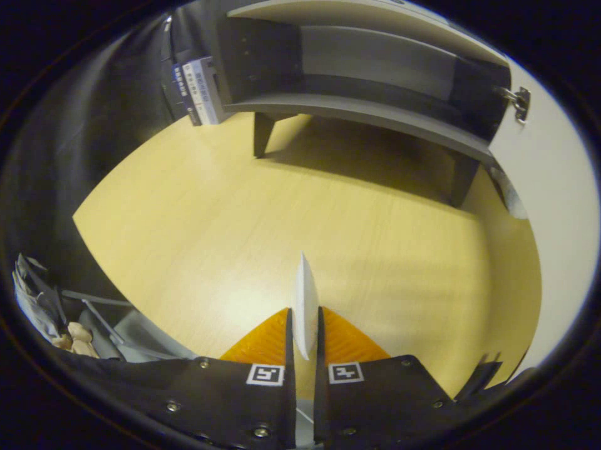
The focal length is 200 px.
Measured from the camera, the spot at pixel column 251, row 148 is 14 in away.
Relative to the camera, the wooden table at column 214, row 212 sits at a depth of 11 in.
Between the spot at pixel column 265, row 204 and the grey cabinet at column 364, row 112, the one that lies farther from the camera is the spot at pixel column 265, row 204.
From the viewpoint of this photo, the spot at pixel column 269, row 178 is 12 in away.
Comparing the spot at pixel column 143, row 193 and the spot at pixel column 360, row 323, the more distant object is the spot at pixel column 143, row 193.
